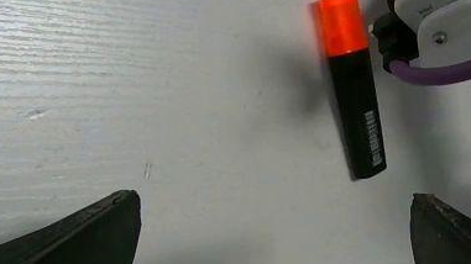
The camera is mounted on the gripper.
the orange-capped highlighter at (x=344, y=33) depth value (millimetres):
264
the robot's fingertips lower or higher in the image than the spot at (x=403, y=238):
higher
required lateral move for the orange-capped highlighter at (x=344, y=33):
right
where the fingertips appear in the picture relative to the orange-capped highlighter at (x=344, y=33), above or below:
below
